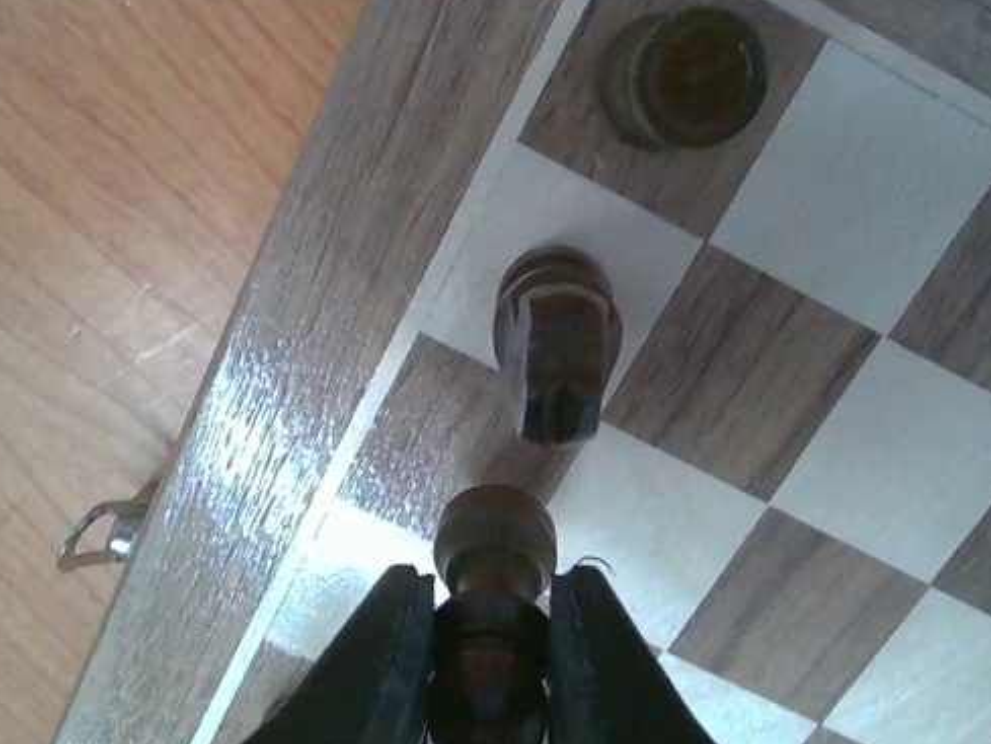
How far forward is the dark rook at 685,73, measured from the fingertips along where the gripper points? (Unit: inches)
0.3 in
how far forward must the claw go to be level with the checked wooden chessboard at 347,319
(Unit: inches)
1.3 in
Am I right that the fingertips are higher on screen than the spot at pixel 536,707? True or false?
true
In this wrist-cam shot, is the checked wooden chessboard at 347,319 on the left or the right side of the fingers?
left
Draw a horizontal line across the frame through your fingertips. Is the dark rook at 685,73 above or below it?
above
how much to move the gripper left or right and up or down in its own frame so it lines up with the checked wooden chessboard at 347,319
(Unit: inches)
0.9 in left; 0.9 in up
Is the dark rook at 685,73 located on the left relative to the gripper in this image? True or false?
false
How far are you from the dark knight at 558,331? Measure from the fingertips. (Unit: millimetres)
38 mm
